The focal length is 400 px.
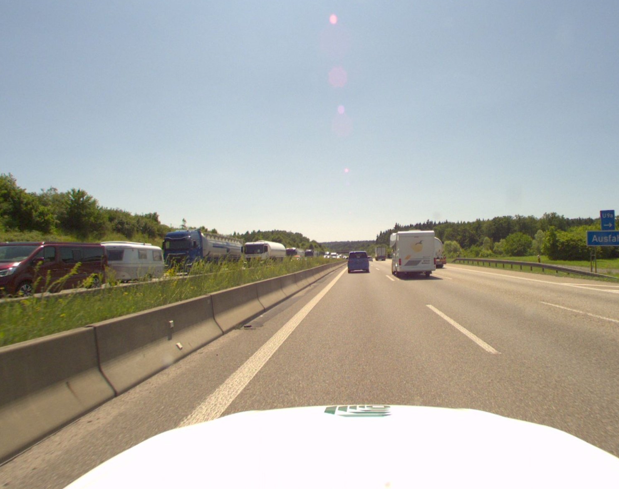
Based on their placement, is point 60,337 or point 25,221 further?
point 25,221

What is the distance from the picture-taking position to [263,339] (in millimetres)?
7571

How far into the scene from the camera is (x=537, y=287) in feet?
50.5

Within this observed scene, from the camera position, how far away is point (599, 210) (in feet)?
76.8

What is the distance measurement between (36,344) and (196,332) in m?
3.34

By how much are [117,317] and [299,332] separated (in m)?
3.62

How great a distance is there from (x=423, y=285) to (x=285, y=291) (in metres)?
7.01

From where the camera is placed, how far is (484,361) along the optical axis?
211 inches

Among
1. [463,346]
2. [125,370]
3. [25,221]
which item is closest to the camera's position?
[125,370]

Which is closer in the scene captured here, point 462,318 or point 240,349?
point 240,349

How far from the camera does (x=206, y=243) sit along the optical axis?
128 ft

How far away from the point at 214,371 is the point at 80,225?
4857 cm

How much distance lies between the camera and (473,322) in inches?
329

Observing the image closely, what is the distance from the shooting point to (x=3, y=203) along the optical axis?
40696 mm

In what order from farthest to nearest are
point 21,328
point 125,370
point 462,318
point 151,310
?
point 462,318 → point 151,310 → point 125,370 → point 21,328

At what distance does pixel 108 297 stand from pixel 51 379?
2698mm

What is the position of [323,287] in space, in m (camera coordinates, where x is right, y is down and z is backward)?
(0.80, 2.06, -19.52)

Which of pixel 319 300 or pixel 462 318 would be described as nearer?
pixel 462 318

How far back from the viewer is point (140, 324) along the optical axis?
5619mm

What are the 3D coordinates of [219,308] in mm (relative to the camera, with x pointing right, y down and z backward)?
(-1787, 1304, -8464)

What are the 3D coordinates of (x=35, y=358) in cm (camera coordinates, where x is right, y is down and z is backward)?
(-240, 101, -387)

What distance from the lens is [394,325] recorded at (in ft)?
27.7

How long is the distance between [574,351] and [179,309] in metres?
6.13
